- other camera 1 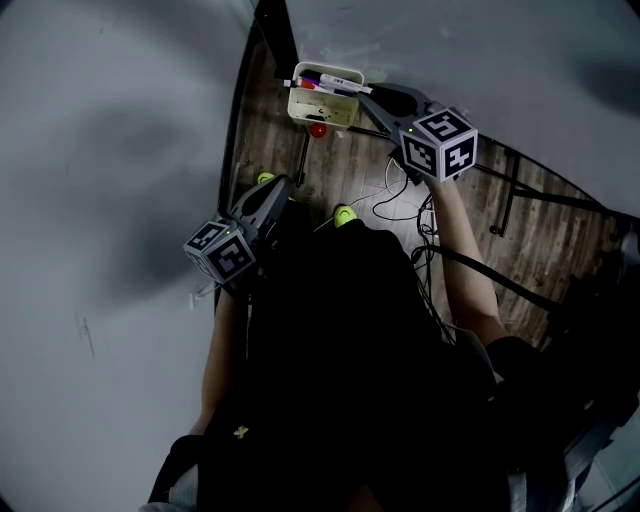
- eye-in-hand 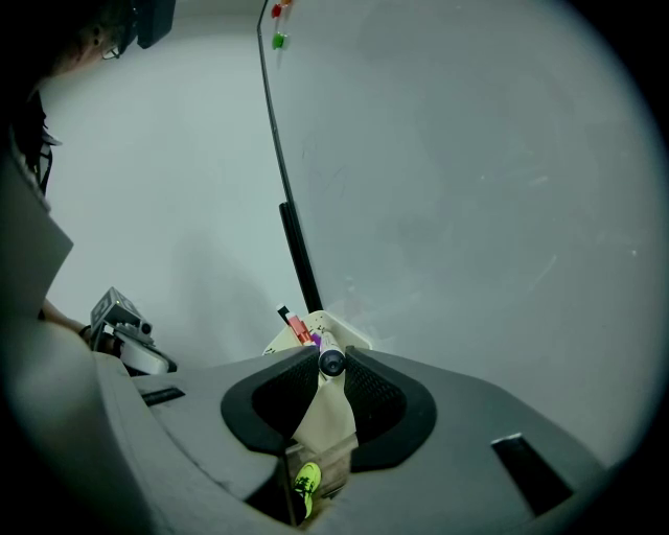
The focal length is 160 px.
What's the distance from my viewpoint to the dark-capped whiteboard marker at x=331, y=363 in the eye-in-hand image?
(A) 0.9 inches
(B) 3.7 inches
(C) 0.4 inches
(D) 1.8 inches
(B)
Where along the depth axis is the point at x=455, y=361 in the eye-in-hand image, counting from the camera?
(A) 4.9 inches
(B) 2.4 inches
(B)
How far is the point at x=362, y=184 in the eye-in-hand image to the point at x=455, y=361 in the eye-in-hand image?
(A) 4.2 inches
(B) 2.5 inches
(A)
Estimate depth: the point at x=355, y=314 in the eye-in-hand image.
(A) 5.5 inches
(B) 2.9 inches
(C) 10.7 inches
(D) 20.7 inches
(A)
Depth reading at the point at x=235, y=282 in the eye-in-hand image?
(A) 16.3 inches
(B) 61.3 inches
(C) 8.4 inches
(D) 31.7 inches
(A)
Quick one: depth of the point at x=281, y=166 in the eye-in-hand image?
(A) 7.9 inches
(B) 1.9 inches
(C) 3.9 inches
(A)
